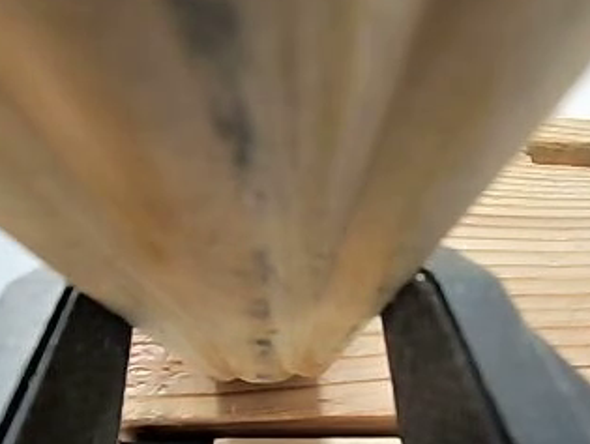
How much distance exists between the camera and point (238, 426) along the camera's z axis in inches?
4.94

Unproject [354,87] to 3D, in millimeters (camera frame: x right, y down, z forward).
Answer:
(5, -11, 46)

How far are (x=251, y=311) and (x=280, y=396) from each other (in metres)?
0.062

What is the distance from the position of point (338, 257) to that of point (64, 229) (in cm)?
2.9

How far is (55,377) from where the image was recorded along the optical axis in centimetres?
6.5

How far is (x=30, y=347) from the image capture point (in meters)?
0.065

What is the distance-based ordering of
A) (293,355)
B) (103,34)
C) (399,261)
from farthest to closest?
(293,355) → (399,261) → (103,34)

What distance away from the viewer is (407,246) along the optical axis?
0.212 feet

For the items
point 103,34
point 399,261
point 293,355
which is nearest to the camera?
point 103,34

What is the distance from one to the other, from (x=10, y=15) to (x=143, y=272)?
0.033 meters

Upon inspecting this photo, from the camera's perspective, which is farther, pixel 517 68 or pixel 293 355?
pixel 293 355

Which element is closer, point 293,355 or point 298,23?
point 298,23

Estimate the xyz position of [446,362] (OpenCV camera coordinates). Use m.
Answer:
(0.018, 0.016, 0.067)

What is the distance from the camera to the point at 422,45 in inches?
1.74

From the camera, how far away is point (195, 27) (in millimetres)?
40

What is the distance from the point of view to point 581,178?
0.175m

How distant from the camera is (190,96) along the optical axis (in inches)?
1.76

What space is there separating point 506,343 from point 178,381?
0.082 metres

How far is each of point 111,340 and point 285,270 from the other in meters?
0.031

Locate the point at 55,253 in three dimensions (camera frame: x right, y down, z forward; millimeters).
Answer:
(-26, 3, 61)

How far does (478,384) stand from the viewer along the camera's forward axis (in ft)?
0.204

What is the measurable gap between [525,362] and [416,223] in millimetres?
20
